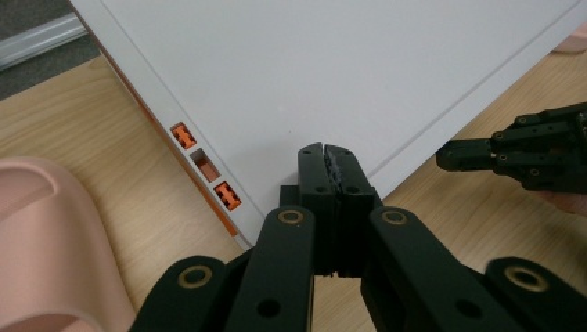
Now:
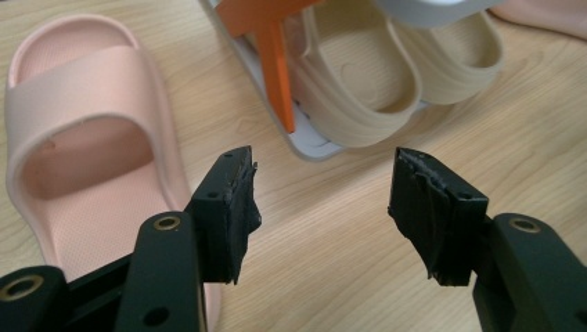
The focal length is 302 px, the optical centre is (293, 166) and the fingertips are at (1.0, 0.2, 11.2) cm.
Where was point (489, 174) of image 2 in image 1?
[447, 227]
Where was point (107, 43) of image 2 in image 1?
[26, 191]
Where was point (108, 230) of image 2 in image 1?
out of view
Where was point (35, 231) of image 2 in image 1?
out of view
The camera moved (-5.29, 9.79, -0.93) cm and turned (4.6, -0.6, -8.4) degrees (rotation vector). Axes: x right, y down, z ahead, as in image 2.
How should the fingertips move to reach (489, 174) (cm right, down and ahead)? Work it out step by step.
Same point in image 1: (447, 227)
Lens distortion: small
Corrected for the turn = (447, 227) rotated by (-4.6, 0.6, 8.4) degrees = (442, 276)
Shift in y = 276 − 174 = 102 px
Pixels from centre = 276 − 166 = 110 px
Depth = (focal length × move down − pixels from centre × move ahead) ÷ shift = (302 × 9.79 − 110 × (-0.93)) ÷ 102 = (2956.58 − (-102.3)) ÷ 102 = 3058.88 ÷ 102 = 30.0 cm
Right of the camera ≈ 19.7 cm
Down from the camera ≈ 0.9 cm
From the fingertips = (right, down, depth) − fingertips = (19.7, 0.9, 30.0) − (1.0, 0.2, 11.2) = (18.7, 0.7, 18.8) cm
If I closed now, would that point be between the fingertips? no
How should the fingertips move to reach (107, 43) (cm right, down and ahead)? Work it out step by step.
Same point in image 1: (26, 191)
Lens distortion: small
Corrected for the turn = (26, 191) rotated by (-4.6, 0.6, 8.4) degrees = (28, 176)
Shift in y = 176 − 43 = 133 px
Pixels from centre = 176 − 166 = 10 px
Depth = (focal length × move down − pixels from centre × move ahead) ÷ shift = (302 × 9.79 − 10 × (-0.93)) ÷ 133 = (2956.58 − (-9.3)) ÷ 133 = 2965.88 ÷ 133 = 22.3 cm
Right of the camera ≈ -13.9 cm
Down from the camera ≈ -9.2 cm
From the fingertips = (right, down, depth) − fingertips = (-13.9, -9.2, 22.3) − (1.0, 0.2, 11.2) = (-14.9, -9.4, 11.1) cm
If I closed now, would that point be between the fingertips? no
